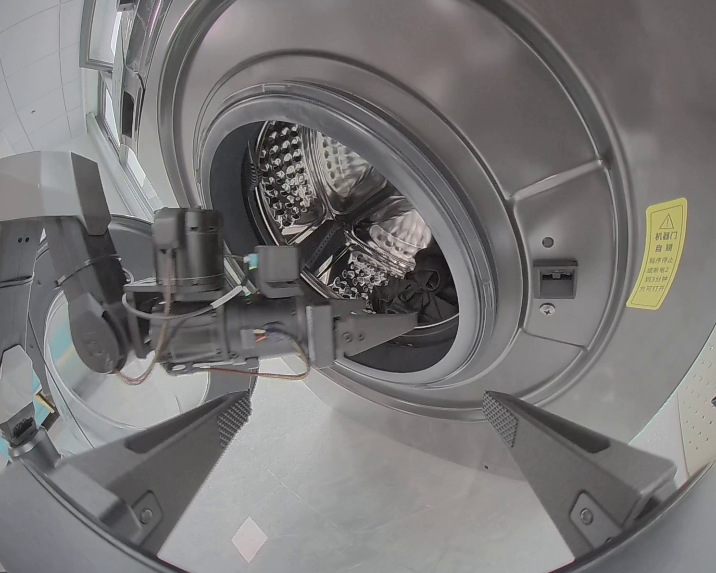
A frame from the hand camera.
(1) The spot at pixel <205, 234> and the spot at pixel <484, 220>: which is further from the camera?
Solution: the spot at pixel <205, 234>
(2) what depth is the spot at pixel <234, 339> at
Solution: ~17.5 cm
(3) Pick the nearer of the spot at pixel <236, 248> and the spot at pixel <213, 150>.
Solution: the spot at pixel <213, 150>
(4) Along the viewing direction, how far away is the spot at pixel <332, 74>?
Solution: ~9.5 cm
(5) Give the depth of the spot at pixel <419, 480> relative to the camera.
Solution: ~42.1 cm
(6) Between the spot at pixel <234, 339> and the spot at pixel <205, 234>, how far is it?
Solution: ~8.0 cm
(7) Can you estimate how far the spot at pixel <213, 150> is from the spot at pixel <332, 74>?
Solution: ~13.8 cm
